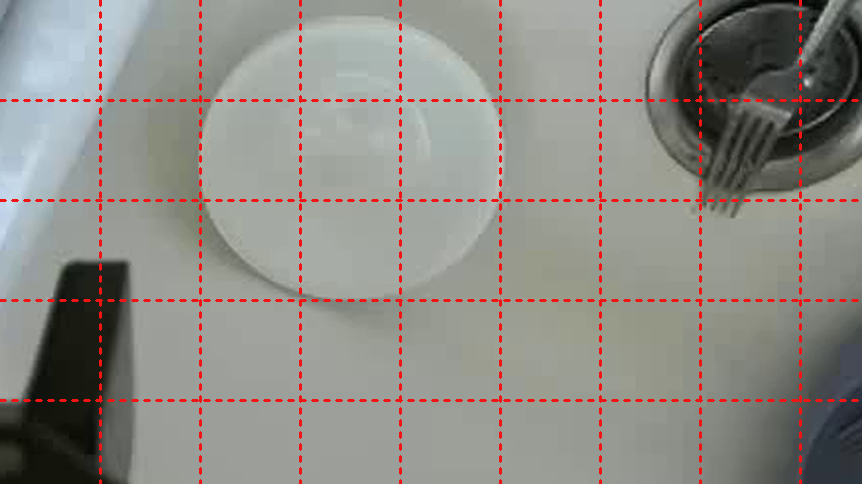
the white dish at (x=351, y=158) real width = 138 millimetres.
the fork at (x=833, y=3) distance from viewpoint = 640 millimetres.
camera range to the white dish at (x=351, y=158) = 654 millimetres.
